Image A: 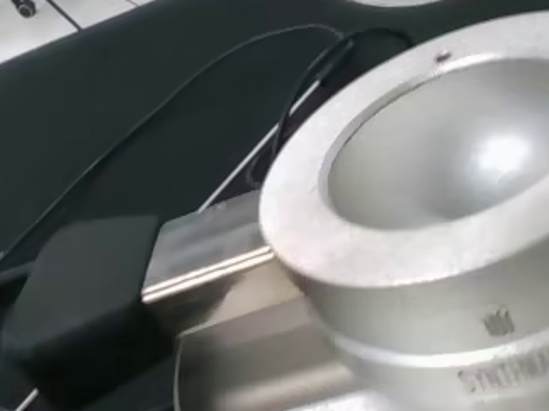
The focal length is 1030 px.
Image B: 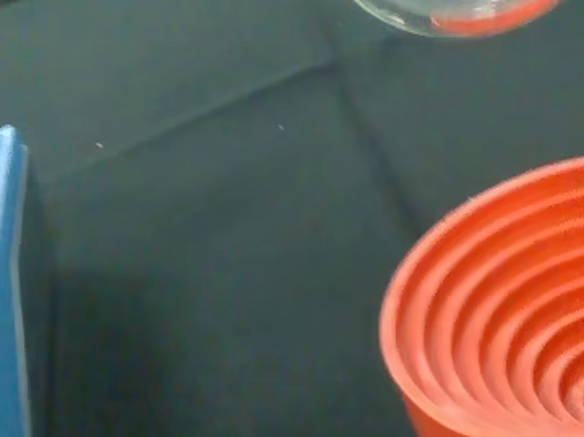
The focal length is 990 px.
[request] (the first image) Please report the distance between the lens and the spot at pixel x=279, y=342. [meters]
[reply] 0.20 meters
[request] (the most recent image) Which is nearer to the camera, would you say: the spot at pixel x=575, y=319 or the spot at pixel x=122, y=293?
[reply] the spot at pixel x=575, y=319
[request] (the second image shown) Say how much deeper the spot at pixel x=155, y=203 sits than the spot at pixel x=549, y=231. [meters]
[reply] 0.19 meters
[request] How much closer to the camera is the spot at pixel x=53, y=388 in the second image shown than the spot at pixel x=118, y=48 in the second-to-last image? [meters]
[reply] 0.35 meters
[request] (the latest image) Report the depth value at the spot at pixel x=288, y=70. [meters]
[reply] 0.49 meters
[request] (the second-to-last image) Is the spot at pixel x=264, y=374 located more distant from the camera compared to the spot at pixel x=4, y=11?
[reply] no
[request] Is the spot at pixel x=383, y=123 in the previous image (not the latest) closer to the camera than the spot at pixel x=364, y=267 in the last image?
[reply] yes
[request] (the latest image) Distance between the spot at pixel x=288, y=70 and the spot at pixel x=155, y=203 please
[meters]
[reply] 0.11 meters
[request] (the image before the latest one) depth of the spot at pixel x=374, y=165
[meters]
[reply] 0.20 meters
